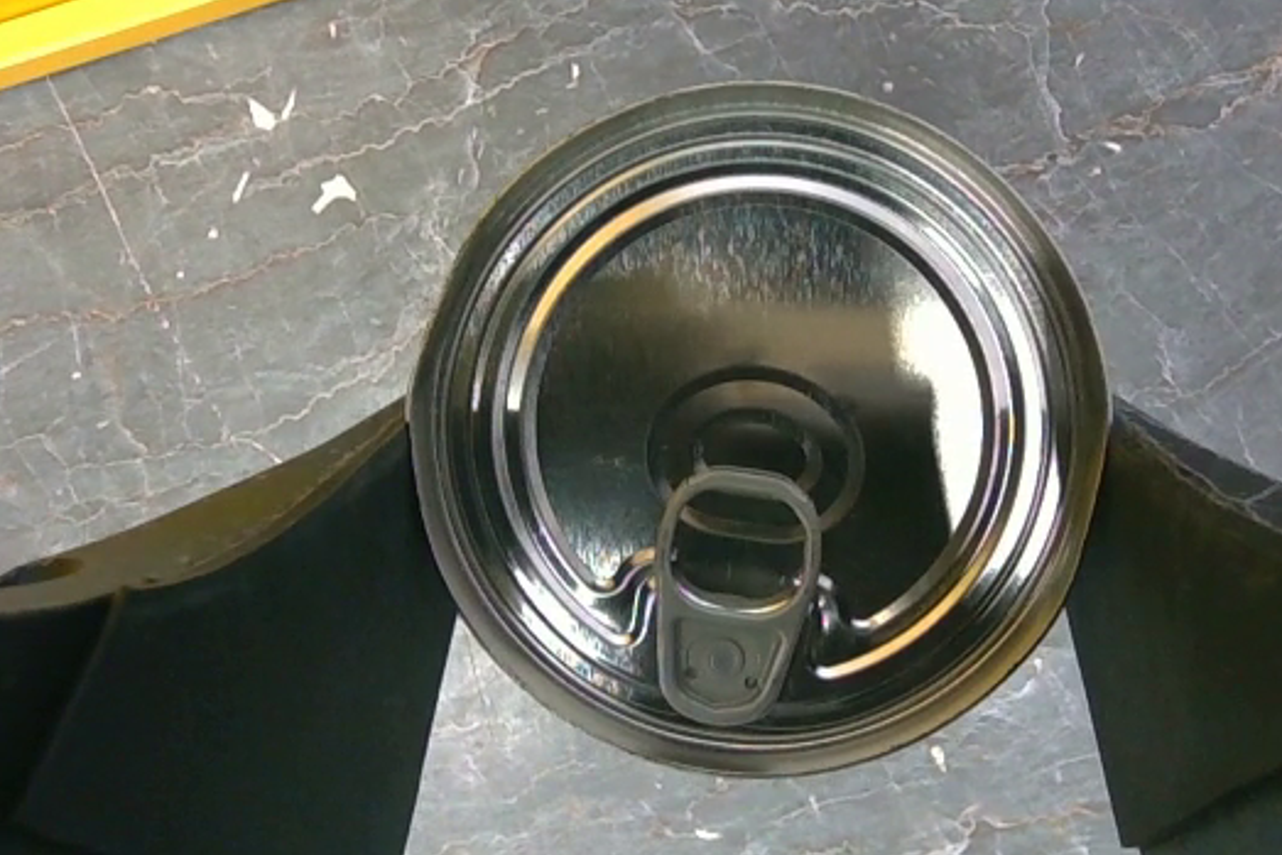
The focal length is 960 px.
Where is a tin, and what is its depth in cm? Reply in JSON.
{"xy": [758, 403], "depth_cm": 11.7}
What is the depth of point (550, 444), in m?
0.117
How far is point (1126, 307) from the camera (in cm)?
22.6
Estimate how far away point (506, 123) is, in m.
0.225
